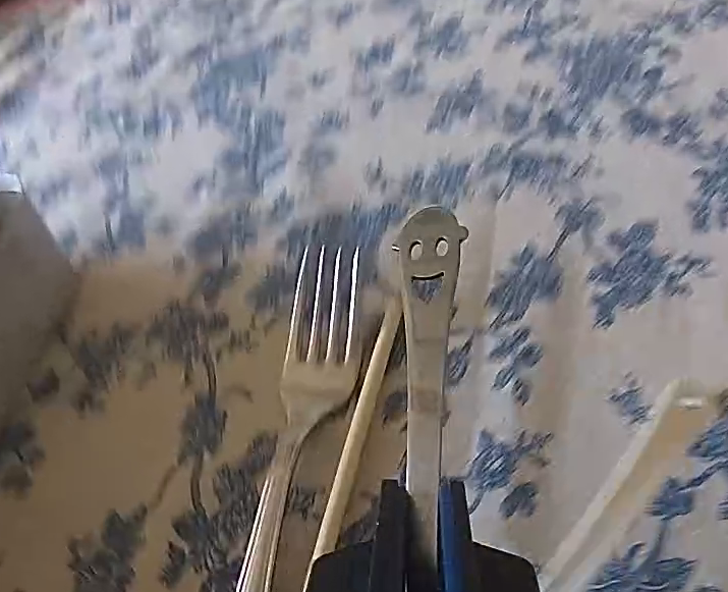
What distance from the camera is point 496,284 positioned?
0.722 ft

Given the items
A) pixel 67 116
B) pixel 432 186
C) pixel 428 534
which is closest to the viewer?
pixel 428 534

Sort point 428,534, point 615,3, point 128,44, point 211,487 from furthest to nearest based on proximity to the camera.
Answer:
point 128,44 > point 615,3 > point 211,487 > point 428,534

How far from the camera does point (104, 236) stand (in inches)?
11.52

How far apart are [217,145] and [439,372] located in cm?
22.5

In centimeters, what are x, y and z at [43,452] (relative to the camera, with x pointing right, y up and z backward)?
(-12.3, -5.6, -21.0)

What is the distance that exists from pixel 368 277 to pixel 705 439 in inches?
5.18

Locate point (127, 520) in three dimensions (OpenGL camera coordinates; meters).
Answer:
(-0.078, -0.071, -0.185)

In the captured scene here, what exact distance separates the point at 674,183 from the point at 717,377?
3.88 inches

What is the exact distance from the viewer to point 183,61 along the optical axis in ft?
1.388

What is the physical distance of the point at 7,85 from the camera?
0.515 m

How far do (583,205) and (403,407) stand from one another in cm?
11.3

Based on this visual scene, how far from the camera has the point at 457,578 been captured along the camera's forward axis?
0.088m

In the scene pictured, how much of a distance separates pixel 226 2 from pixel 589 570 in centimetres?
51.5

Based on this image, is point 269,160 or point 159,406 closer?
point 159,406

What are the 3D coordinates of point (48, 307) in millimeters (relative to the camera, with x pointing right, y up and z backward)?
(-137, -2, -249)

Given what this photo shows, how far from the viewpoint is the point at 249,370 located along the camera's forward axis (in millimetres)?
216

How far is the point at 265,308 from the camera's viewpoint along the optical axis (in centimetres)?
23.5

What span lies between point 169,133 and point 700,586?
34.0 cm

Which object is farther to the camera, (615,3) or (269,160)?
(615,3)

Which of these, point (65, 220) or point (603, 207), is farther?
point (65, 220)

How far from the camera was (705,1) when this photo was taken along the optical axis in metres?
0.365

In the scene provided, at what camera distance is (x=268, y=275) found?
246mm
